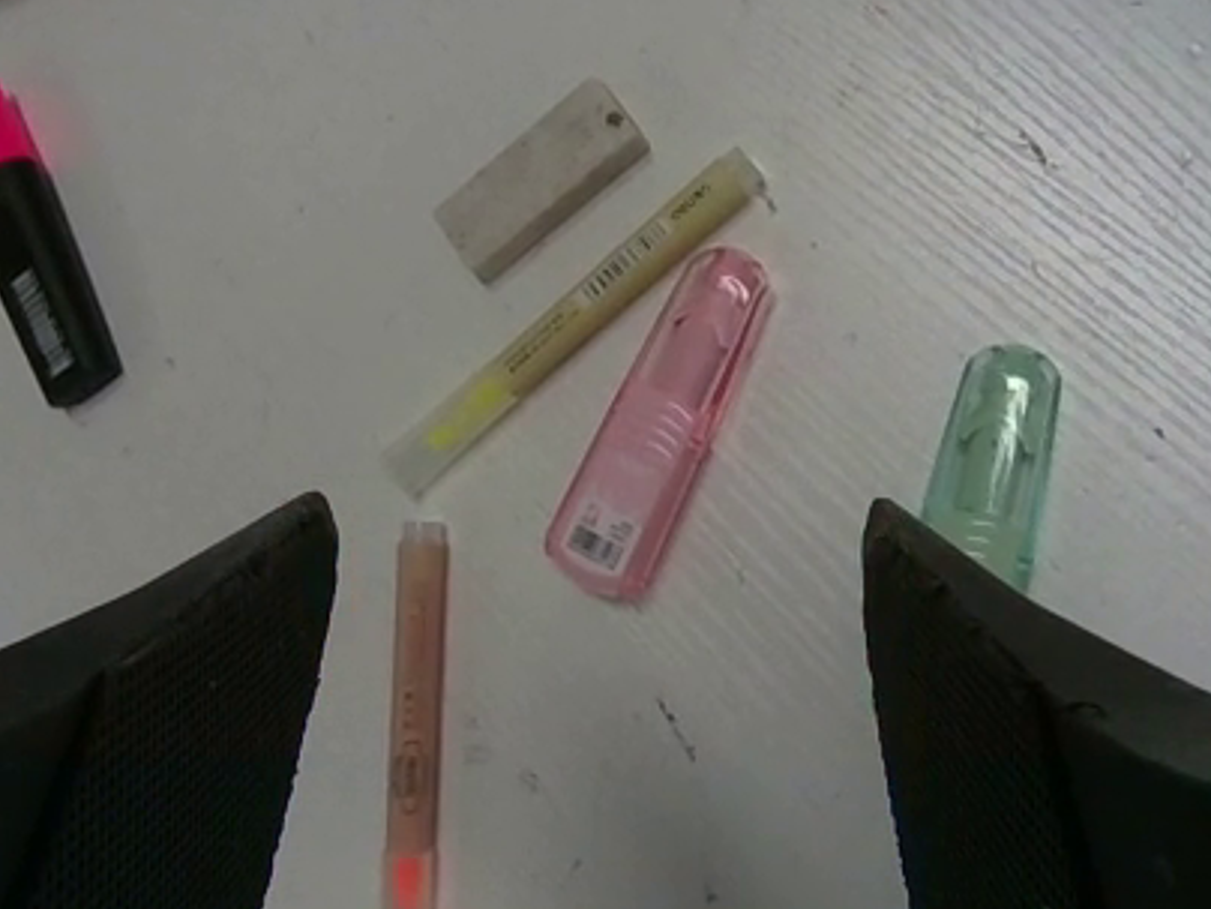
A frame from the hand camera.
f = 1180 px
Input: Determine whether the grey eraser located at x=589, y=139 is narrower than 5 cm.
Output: Yep.
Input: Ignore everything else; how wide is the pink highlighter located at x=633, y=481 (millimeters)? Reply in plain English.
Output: The pink highlighter located at x=633, y=481 has a width of 24 mm.
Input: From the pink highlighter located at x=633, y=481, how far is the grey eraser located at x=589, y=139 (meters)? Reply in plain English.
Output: Going straight from the pink highlighter located at x=633, y=481 to the grey eraser located at x=589, y=139 covers 0.084 m.
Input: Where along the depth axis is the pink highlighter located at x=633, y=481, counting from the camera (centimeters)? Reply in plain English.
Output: The distance from the camera to the pink highlighter located at x=633, y=481 is 27.1 cm.
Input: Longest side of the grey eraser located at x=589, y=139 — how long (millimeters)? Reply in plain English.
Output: A ruler laid along the grey eraser located at x=589, y=139 would read about 54 mm.
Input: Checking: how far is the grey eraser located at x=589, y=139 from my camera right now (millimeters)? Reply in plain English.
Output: The depth of the grey eraser located at x=589, y=139 is 285 mm.
